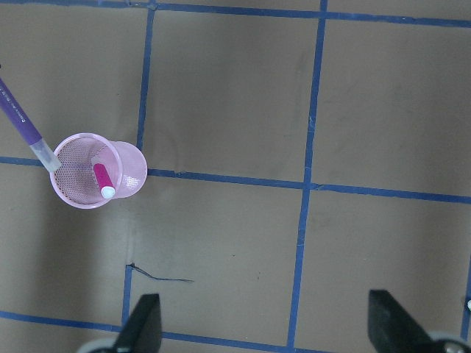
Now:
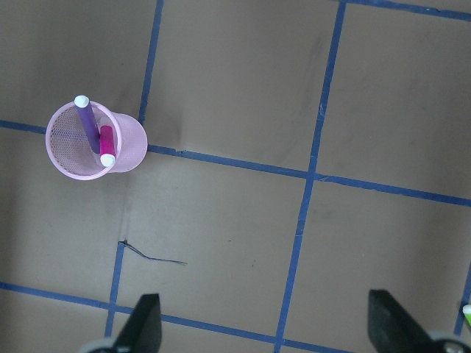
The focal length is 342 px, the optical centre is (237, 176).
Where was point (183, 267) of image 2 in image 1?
[191, 285]
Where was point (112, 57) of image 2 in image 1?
[108, 89]
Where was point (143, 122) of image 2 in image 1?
[141, 148]
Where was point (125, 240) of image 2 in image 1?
[132, 263]
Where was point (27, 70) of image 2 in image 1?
[28, 107]
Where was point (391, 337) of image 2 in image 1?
on the gripper
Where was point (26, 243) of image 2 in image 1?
[37, 274]
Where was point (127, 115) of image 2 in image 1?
[126, 143]
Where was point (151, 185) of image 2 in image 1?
[153, 208]
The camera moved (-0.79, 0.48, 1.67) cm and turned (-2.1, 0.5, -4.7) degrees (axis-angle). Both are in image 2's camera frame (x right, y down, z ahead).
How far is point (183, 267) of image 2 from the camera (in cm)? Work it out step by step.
Same point in image 1: (191, 285)
Lens distortion: small
Corrected for the turn = (191, 285) rotated by (2.1, -0.5, 4.7) degrees = (180, 267)
Disparity in x = 180 − 183 = -3 px, too small to triangulate
Depth by eye ≈ 49.0 cm
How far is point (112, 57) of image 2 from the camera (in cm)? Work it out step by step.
Same point in image 1: (108, 89)
Lens distortion: small
Corrected for the turn = (108, 89) rotated by (2.1, -0.5, 4.7) degrees = (111, 65)
Disparity in y = 65 − 57 = 8 px, too small to triangulate
Depth by eye ≈ 47.8 cm
